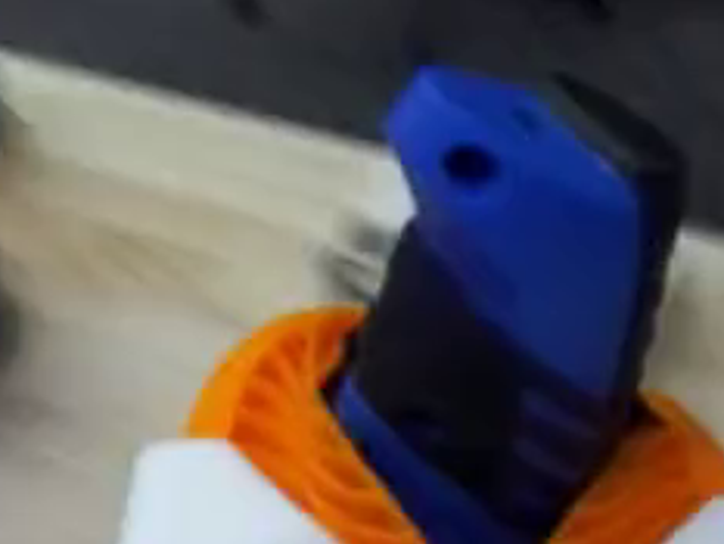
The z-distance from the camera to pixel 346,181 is 77 centimeters.
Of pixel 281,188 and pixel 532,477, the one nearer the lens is pixel 532,477.
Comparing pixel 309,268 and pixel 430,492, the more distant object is pixel 309,268.
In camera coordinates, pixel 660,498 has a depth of 16 centimeters.
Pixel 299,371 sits 18 centimeters from the camera.
